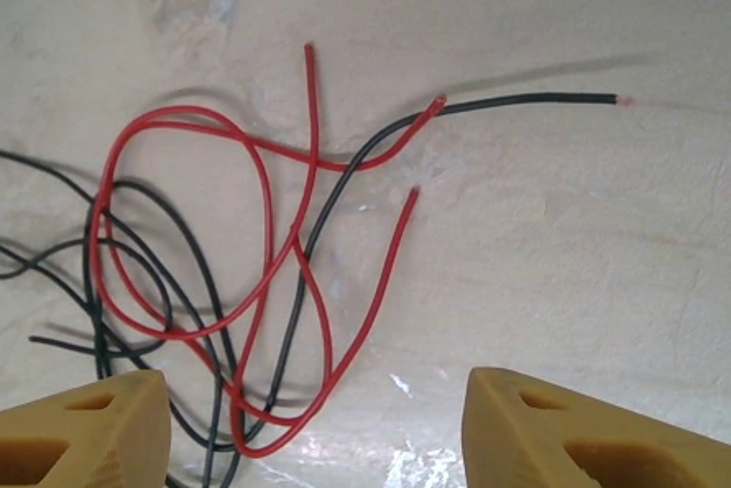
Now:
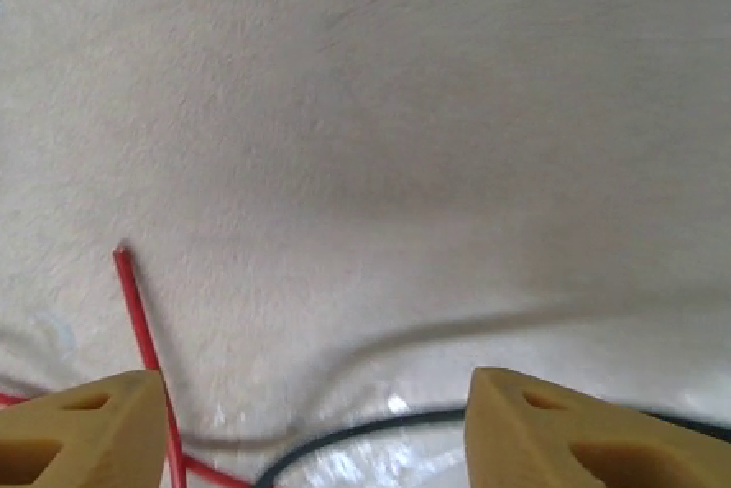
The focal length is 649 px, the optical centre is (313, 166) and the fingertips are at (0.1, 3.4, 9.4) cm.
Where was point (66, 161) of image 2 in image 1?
out of view
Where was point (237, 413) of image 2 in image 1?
[350, 140]
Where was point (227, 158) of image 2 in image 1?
[379, 0]
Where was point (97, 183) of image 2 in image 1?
[303, 10]
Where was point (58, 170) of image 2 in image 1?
[281, 2]
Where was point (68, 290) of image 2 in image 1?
[268, 68]
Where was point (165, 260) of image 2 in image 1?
[331, 53]
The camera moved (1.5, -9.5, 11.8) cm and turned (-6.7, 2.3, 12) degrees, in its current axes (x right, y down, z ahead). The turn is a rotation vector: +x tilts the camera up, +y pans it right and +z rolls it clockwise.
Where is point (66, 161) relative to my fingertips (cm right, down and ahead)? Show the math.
In image 1: out of view, so can't triangulate
Depth by eye ≈ 14.1 cm
Right of the camera = (x - centre x) * depth / focal length = (66 - 313) * 14.1 / 649 = -5.4 cm
Down from the camera = (y - centre y) * depth / focal length = (161 - 166) * 14.1 / 649 = -0.1 cm
Offset = (right, down, depth) - fingertips = (-5.4, -0.1, 14.1) - (0.1, 3.4, 9.4) = (-5.5, -3.5, 4.7) cm
Between the fingers? no
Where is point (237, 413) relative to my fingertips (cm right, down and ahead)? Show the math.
In image 1: (350, 140)
Lens distortion: small
Corrected for the turn = (350, 140) rotated by (6.7, -2.3, -12) degrees = (310, 59)
Parallax in y = 59 - 413 = -354 px
Pixels from centre = 59 - 166 = -107 px
Depth = (focal length * move down - pixels from centre * move ahead) / parallax = (649 * (-9.5) - (-107) * 11.8) / (-354) = (-6165.5 - (-1262.6)) / (-354) = -4902.9 / (-354) = 13.8 cm
Right of the camera = (x - centre x) * depth / focal length = (237 - 313) * 13.8 / 649 = -1.6 cm
Down from the camera = (y - centre y) * depth / focal length = (413 - 166) * 13.8 / 649 = 5.3 cm
Offset = (right, down, depth) - fingertips = (-1.6, 5.3, 13.8) - (0.1, 3.4, 9.4) = (-1.7, 1.9, 4.4) cm
Between the fingers? no
